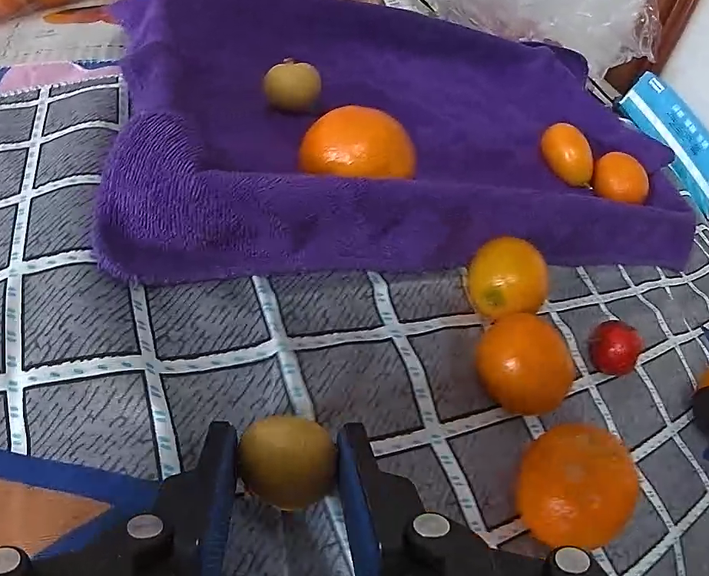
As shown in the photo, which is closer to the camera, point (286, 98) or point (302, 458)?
point (302, 458)

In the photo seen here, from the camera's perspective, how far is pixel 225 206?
13.1cm

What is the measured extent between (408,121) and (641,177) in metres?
0.16

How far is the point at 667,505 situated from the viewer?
5.83 inches

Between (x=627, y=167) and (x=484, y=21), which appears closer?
(x=627, y=167)

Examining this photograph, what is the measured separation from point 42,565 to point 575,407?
0.591 feet

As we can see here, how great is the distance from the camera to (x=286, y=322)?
14.9 cm

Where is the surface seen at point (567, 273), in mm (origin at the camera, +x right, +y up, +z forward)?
(109, 8, 224)

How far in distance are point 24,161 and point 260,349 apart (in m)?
0.13

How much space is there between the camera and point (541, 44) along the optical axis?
14.93 inches

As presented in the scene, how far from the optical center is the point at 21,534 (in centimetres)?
8.2

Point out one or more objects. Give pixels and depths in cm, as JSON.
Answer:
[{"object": "big orange", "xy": [356, 143], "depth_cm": 15.8}, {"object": "larger orange", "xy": [575, 487], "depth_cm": 11.6}, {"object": "small red fruit", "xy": [616, 346], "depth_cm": 17.8}, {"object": "purple towel tray", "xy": [370, 233], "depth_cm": 16.1}, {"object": "yellow-orange fruit", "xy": [506, 277], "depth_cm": 16.8}, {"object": "checked blanket", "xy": [62, 337], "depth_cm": 11.7}]

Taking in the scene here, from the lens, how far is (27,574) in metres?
0.05

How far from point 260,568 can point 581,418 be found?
0.434 feet

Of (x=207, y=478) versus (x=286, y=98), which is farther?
(x=286, y=98)

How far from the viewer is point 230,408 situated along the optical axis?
4.93 inches

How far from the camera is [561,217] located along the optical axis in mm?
195

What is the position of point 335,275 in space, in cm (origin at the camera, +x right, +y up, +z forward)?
(-0.7, 0.4, 16.7)
